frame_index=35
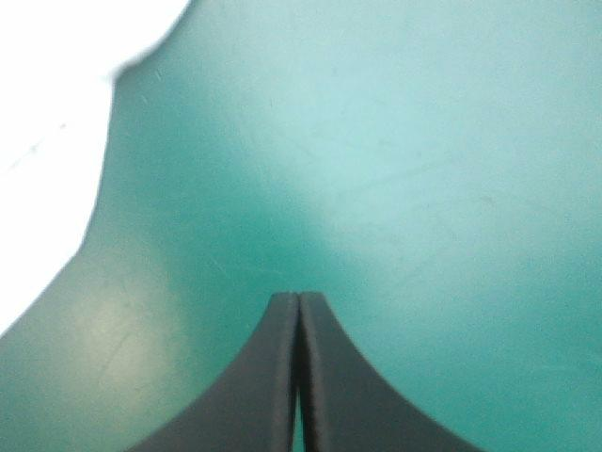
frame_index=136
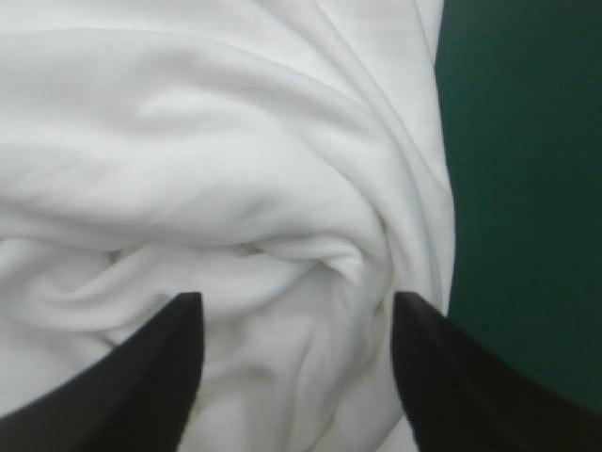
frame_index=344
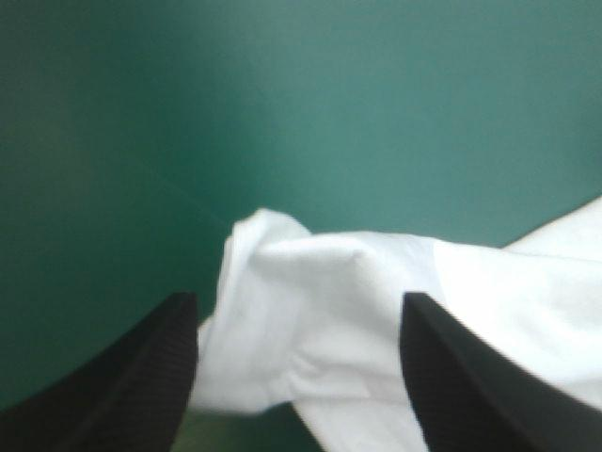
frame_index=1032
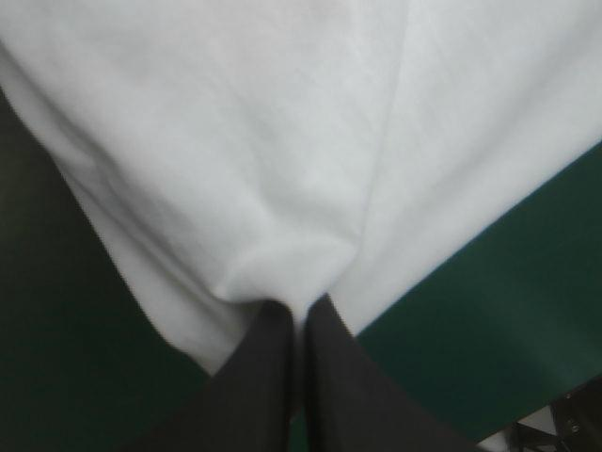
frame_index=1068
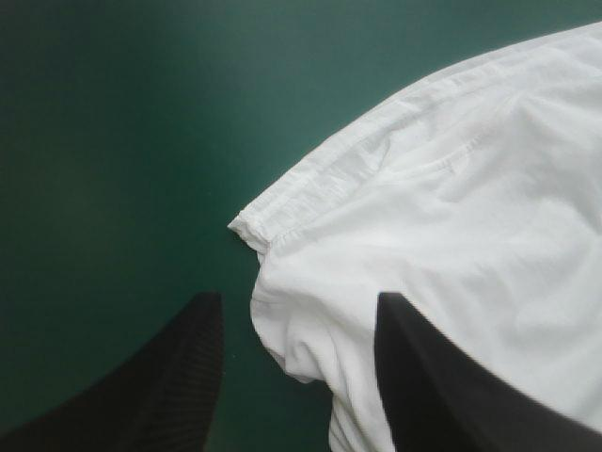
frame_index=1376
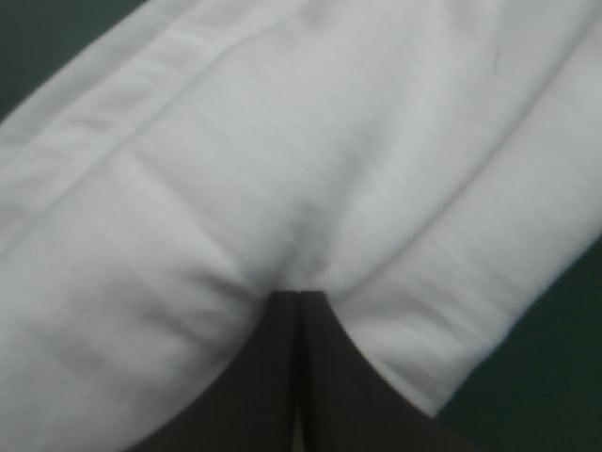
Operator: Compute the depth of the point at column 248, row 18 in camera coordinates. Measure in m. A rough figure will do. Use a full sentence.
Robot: The scene depth at the point at column 248, row 18 is 0.13m.
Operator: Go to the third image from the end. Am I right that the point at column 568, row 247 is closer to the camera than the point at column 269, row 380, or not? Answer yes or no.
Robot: no
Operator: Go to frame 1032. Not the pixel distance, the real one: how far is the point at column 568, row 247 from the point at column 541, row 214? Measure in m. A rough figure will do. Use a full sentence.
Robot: A string stretched from the point at column 568, row 247 to the point at column 541, row 214 would measure 0.02m.
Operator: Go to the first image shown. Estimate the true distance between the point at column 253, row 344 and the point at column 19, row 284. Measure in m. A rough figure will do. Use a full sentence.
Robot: Between the point at column 253, row 344 and the point at column 19, row 284, the distance is 0.19m.
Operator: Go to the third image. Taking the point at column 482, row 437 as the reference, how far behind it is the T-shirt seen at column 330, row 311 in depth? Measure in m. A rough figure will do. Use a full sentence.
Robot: Measured from the camera, the T-shirt seen at column 330, row 311 sits behind the point at column 482, row 437 by 0.14m.
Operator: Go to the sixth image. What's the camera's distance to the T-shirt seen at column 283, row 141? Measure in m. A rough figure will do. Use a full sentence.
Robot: The range from the camera to the T-shirt seen at column 283, row 141 is 0.12m.
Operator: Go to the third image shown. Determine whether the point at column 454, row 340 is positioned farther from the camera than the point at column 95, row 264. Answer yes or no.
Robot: no
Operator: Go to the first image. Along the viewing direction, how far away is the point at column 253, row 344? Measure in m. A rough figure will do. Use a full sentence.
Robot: Measured from the camera, the point at column 253, row 344 is 0.09m away.
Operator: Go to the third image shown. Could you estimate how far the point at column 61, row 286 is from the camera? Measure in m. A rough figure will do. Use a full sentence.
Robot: Relative to the camera, the point at column 61, row 286 sits at a depth of 0.24m.
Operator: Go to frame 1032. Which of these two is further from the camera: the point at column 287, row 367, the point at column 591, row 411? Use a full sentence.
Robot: Ranking the point at column 287, row 367 and the point at column 591, row 411 by depth, the farther comes out as the point at column 591, row 411.
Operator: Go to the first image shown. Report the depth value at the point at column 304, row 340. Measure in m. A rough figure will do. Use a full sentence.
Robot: The camera is separated from the point at column 304, row 340 by 0.09m.
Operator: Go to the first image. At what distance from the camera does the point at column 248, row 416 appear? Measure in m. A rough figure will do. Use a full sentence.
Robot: The image puts the point at column 248, row 416 at a depth of 0.07m.
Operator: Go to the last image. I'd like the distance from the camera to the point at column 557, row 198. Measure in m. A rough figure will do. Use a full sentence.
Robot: Relative to the camera, the point at column 557, row 198 sits at a depth of 0.14m.
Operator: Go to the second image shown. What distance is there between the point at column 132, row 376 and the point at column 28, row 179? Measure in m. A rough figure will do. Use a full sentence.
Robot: Going straight from the point at column 132, row 376 to the point at column 28, row 179 covers 0.11m.
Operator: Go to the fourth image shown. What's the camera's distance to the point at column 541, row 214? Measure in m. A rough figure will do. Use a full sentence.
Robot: Along the camera's viewing axis, the point at column 541, row 214 is 0.19m out.
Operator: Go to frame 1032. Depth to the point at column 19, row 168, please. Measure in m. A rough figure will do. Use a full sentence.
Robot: The estimated depth of the point at column 19, row 168 from the camera is 0.15m.
